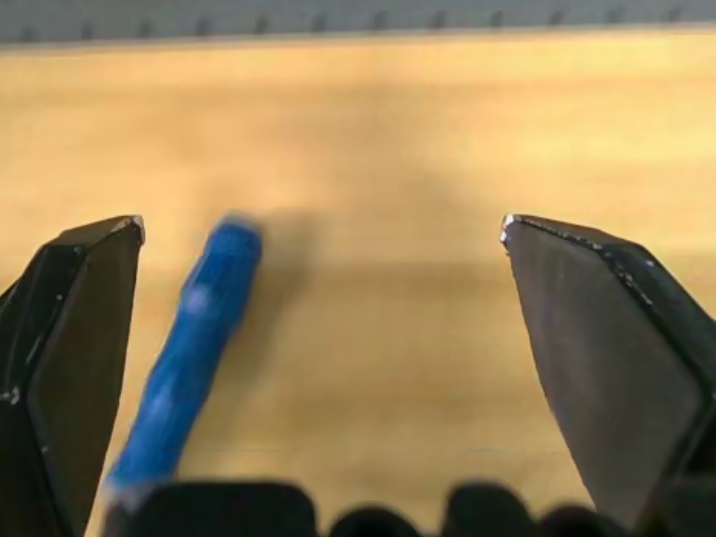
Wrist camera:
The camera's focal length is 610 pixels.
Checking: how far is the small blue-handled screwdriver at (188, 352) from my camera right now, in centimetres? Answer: Close to 18.2 cm.
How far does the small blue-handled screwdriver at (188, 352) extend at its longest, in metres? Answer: close to 0.086 m
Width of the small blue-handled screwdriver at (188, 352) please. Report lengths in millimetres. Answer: My estimate is 17 mm.
